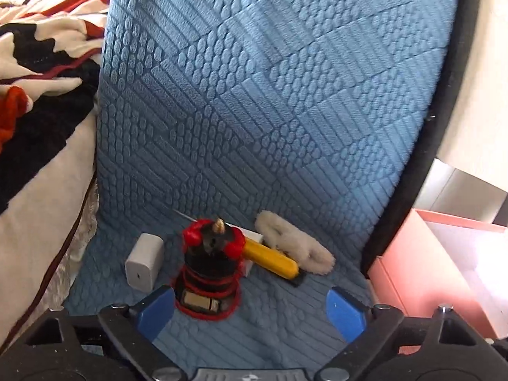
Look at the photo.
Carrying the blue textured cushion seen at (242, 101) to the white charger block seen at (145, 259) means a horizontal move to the left in the frame.
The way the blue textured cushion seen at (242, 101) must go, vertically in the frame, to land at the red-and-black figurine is down.
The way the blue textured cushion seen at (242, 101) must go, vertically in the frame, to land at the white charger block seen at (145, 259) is down.
